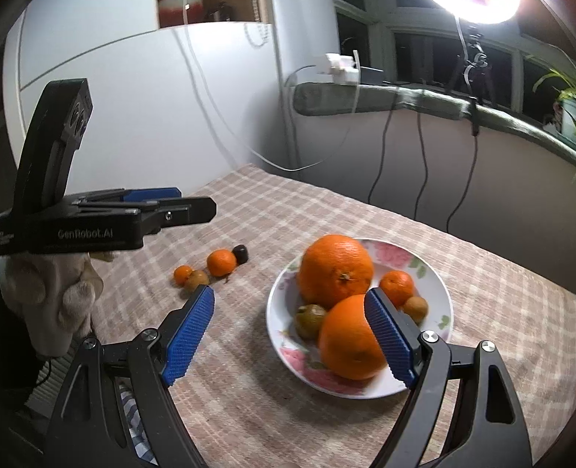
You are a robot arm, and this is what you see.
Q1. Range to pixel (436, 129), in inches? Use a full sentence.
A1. From where the picture was taken, pixel (436, 129) is about 12.7 in away.

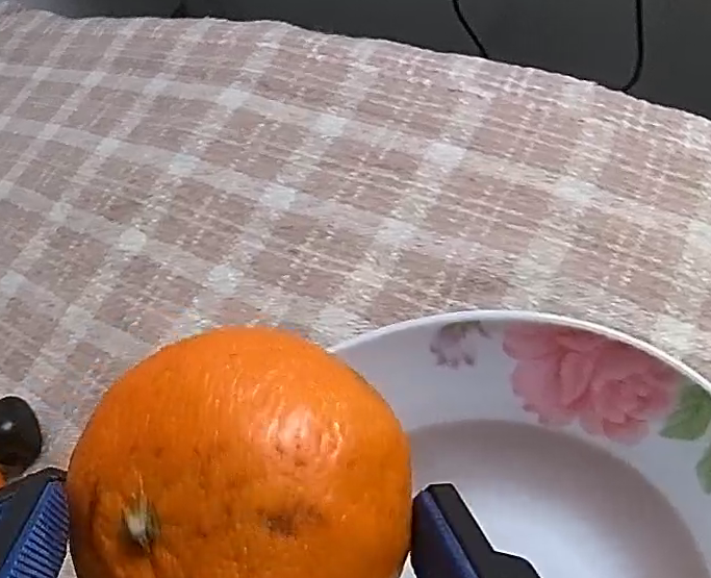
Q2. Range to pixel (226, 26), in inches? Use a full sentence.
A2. From where the picture was taken, pixel (226, 26) is about 11.7 in away.

